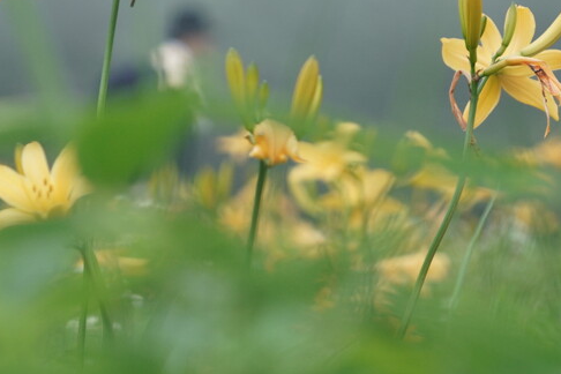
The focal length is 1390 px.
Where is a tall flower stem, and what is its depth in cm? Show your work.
Pixel: (449, 207)
Endpoints: (402, 337), (483, 80)
Span in pixels = √((483 - 402)² + (337 - 80)²) = 269 px
Physical span ≈ 16.7 cm
Distance = focal length × physical span / span in pixels = 1390 × 16.7 / 269 = 86.3 cm
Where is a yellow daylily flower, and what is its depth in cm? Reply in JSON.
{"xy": [513, 66], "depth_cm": 99.6}
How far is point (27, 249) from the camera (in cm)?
55.5
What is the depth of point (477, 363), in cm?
56.0
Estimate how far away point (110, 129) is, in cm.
54.1
